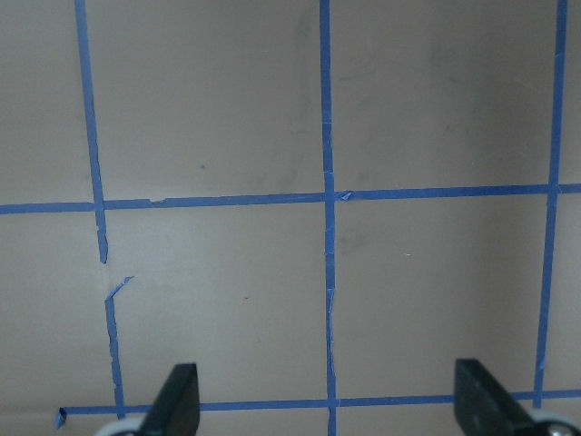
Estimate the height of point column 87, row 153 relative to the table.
0.0 cm.
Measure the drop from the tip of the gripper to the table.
29.4 cm.
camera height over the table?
44.4 cm.
